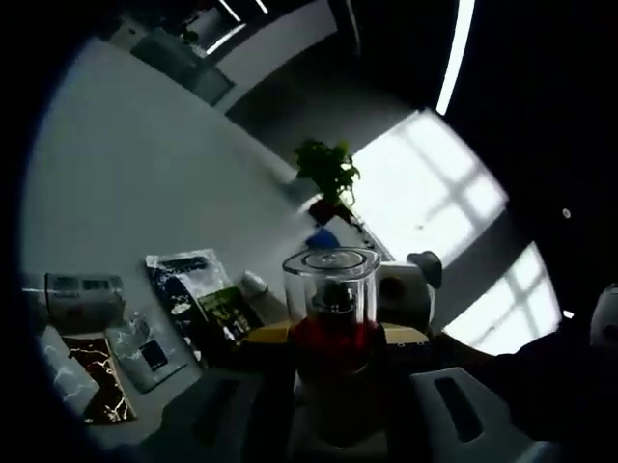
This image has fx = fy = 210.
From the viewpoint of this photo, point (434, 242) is 2.077 metres away.
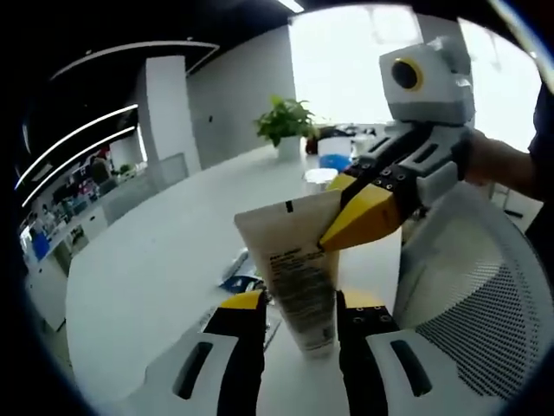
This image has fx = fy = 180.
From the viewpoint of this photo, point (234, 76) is 2.114 metres away.
